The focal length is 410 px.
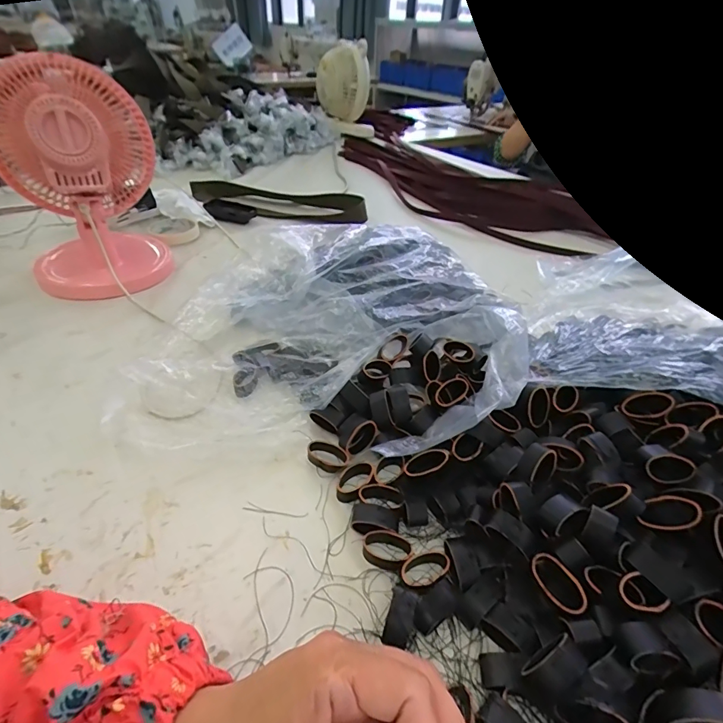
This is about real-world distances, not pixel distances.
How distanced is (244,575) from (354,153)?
3.851ft

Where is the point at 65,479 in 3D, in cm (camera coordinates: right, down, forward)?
(-26.6, 10.6, 36.7)

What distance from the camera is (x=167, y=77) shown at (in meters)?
1.16

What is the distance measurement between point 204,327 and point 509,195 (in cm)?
67.7

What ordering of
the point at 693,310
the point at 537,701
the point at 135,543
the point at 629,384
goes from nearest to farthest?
the point at 537,701 → the point at 135,543 → the point at 629,384 → the point at 693,310

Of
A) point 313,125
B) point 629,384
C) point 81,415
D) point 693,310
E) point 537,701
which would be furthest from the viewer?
point 313,125

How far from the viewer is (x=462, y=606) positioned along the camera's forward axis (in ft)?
0.94

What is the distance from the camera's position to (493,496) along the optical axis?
0.33 metres

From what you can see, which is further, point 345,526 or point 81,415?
point 81,415

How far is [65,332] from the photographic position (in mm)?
525

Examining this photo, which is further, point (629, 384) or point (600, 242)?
point (600, 242)

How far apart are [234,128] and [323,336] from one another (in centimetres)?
91.2

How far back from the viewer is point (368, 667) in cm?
17.2

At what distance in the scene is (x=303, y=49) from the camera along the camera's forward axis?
2352 millimetres

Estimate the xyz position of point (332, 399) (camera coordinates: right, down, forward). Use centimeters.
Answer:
(-3.0, 3.9, 41.6)

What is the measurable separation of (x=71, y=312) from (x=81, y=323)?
36 mm

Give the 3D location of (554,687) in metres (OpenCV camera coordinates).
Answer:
(0.114, 0.192, 0.241)

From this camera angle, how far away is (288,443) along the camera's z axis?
1.353 feet

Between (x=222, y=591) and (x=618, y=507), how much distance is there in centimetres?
29.8

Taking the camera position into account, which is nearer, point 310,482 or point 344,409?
point 310,482

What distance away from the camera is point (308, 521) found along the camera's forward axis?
1.143 feet

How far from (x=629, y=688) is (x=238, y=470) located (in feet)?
1.06

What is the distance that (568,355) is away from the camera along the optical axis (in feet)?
1.39
